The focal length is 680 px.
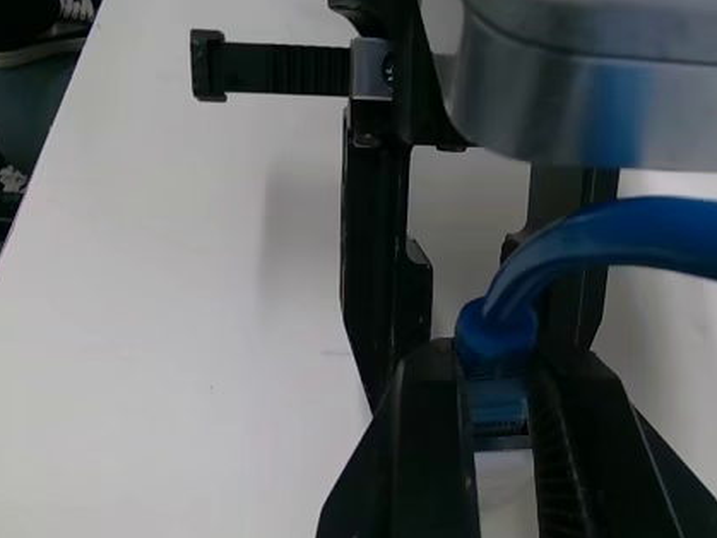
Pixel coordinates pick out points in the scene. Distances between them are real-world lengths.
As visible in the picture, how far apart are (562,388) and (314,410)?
0.09m

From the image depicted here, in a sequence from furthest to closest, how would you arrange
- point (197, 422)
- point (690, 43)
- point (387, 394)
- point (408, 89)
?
point (197, 422) → point (408, 89) → point (387, 394) → point (690, 43)

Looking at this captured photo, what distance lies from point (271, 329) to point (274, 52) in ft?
0.23

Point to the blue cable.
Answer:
[702,257]

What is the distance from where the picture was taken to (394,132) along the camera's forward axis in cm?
11.7

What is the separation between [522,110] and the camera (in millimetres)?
60

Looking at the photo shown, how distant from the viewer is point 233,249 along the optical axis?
181 millimetres

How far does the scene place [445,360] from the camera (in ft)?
0.27

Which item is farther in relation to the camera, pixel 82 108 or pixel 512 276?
pixel 82 108

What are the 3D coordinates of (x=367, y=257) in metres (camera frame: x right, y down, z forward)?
(0.002, -0.002, 0.124)

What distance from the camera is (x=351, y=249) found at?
12.4 cm

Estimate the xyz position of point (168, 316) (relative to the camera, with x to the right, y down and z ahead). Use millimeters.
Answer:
(-47, 12, 173)

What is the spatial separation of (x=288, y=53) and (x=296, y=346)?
7.1 centimetres

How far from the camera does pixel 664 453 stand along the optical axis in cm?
6.7

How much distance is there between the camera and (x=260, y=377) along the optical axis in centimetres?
16.3

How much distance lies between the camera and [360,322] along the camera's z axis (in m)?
0.13

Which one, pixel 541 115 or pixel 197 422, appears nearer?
pixel 541 115
